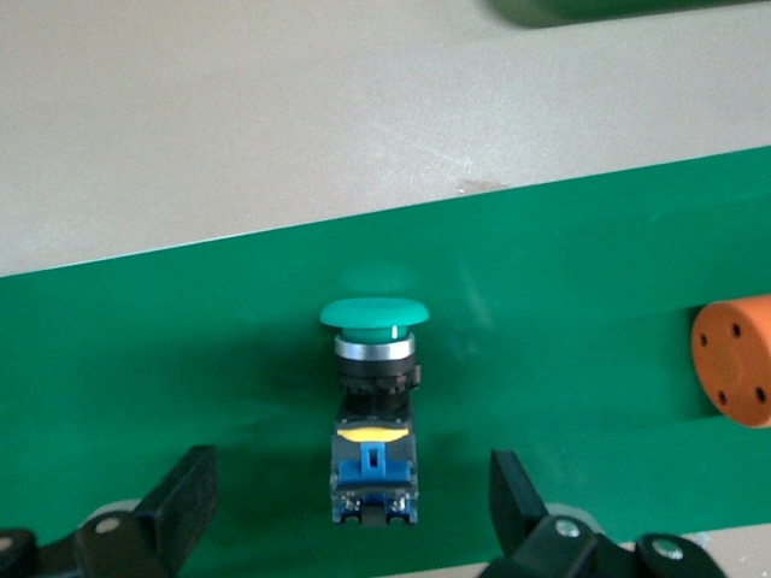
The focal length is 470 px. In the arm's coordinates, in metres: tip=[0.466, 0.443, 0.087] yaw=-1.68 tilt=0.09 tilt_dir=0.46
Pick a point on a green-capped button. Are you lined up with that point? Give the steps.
Green-capped button: at (370, 319)
Spot straight below the gripper: (357, 460)
Error right in the image ~ 0.005 m
Error up in the image ~ 0.049 m
Image right, in the arm's axes = (cos(yaw), sin(yaw)) = (cos(-1.68), sin(-1.68)) = (-0.109, -0.994)
Image up, in the arm's axes = (-sin(yaw), cos(yaw)) = (0.994, -0.109)
Move = error right * image right + error up * image up = 0.005 * (-0.109, -0.994) + 0.049 * (0.994, -0.109) = (0.048, -0.010) m
New position = tip + move = (0.466, 0.443) + (0.048, -0.010) = (0.514, 0.433) m
Distance to move = sqrt(0.048**2 + (-0.010)**2) = 0.049 m
Lined up (within 0.02 m)? 0.049 >= 0.02, so no
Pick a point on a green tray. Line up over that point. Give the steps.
Green tray: at (563, 289)
Spot straight below the gripper: (357, 460)
Error right in the image ~ 0.078 m
Error up in the image ~ 0.059 m
Image right, in the arm's axes = (cos(yaw), sin(yaw)) = (cos(-1.68), sin(-1.68)) = (-0.109, -0.994)
Image up, in the arm's axes = (-sin(yaw), cos(yaw)) = (0.994, -0.109)
Move = error right * image right + error up * image up = 0.078 * (-0.109, -0.994) + 0.059 * (0.994, -0.109) = (0.050, -0.084) m
New position = tip + move = (0.466, 0.443) + (0.050, -0.084) = (0.516, 0.359) m
Distance to move = sqrt(0.050**2 + (-0.084)**2) = 0.098 m
Lined up to begin with (within 0.02 m)? 0.098 >= 0.02, so no
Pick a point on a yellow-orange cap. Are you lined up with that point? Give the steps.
Yellow-orange cap: at (731, 330)
Spot straight below the gripper: (357, 460)
Error right in the image ~ 0.129 m
Error up in the image ~ 0.044 m
Image right, in the arm's axes = (cos(yaw), sin(yaw)) = (cos(-1.68), sin(-1.68)) = (-0.109, -0.994)
Image up, in the arm's axes = (-sin(yaw), cos(yaw)) = (0.994, -0.109)
Move = error right * image right + error up * image up = 0.129 * (-0.109, -0.994) + 0.044 * (0.994, -0.109) = (0.030, -0.133) m
New position = tip + move = (0.466, 0.443) + (0.030, -0.133) = (0.496, 0.310) m
Distance to move = sqrt(0.030**2 + (-0.133)**2) = 0.136 m
Lined up (within 0.02 m)? 0.136 >= 0.02, so no
